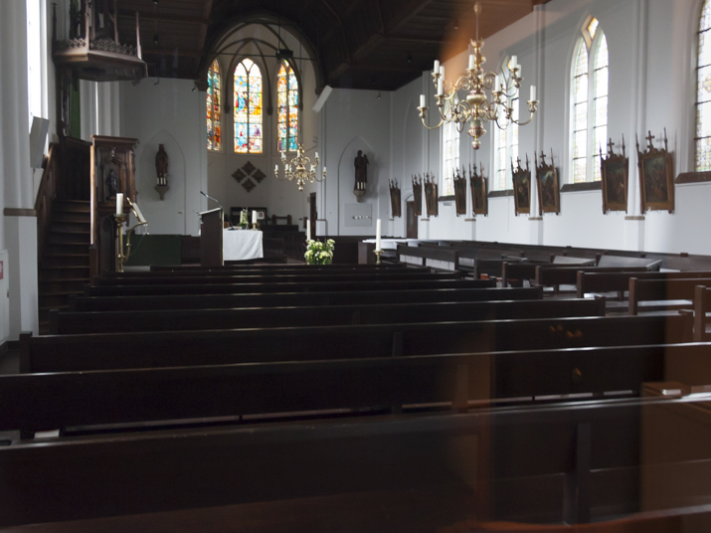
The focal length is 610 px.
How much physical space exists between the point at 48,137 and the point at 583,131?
9312mm

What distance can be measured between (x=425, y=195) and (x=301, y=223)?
6683 millimetres

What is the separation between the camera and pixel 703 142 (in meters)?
9.05

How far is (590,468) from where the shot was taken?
1.42m

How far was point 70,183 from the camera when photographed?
34.2 ft

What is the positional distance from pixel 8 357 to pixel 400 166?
16496 mm

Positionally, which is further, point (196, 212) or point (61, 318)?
point (196, 212)

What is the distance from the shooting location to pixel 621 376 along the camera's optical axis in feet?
8.10

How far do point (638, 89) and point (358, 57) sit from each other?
29.3 feet

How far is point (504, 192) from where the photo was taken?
14309mm

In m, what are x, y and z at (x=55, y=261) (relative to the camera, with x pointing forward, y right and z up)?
(8.55, -4.21, 0.08)

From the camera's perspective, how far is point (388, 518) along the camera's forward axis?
1.81 meters

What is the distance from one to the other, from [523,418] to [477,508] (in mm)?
371

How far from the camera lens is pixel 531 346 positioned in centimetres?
312

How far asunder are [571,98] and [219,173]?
1600 centimetres

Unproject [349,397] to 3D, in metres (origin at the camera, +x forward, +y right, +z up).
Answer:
(2.22, -0.02, -0.47)

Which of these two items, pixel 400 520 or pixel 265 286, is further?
pixel 265 286

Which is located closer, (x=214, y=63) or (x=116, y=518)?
(x=116, y=518)

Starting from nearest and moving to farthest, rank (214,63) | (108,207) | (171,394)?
(171,394), (108,207), (214,63)

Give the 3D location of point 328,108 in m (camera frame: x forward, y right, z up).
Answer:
(20.82, -0.92, 5.37)

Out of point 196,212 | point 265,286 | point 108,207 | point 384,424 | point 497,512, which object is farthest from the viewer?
point 196,212

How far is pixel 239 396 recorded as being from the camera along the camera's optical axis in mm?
2127

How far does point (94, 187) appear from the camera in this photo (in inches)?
347
